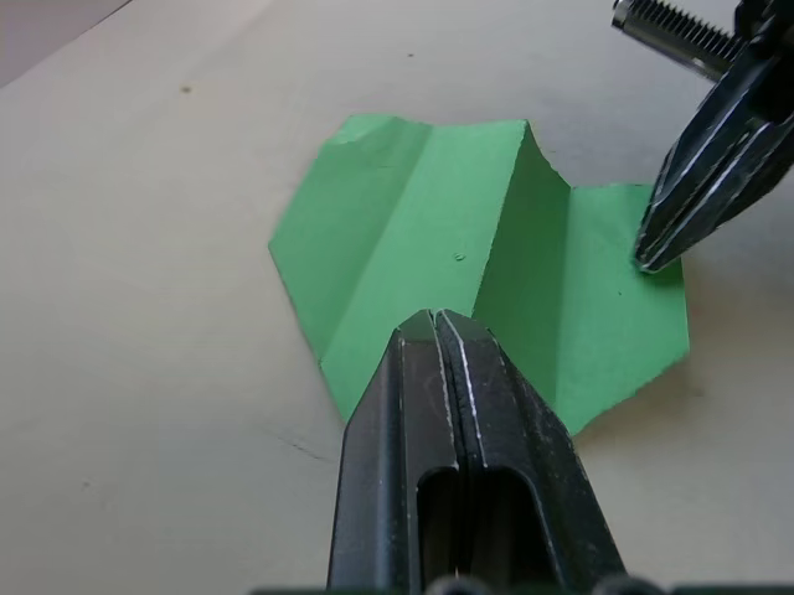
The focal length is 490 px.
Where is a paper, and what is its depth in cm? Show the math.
Position in the image: (412, 216)
Opposite edges: (274, 260), (683, 285)
Apparent span = sqrt((683 - 274)**2 + (285 - 260)**2) = 410 px
Real span ~ 13.6 cm
Distance from the camera = focal length * real span / apparent span = 490 * 13.6 / 410 = 16.3 cm
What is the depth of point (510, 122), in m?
0.18
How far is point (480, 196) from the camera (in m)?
0.16
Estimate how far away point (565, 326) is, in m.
0.14
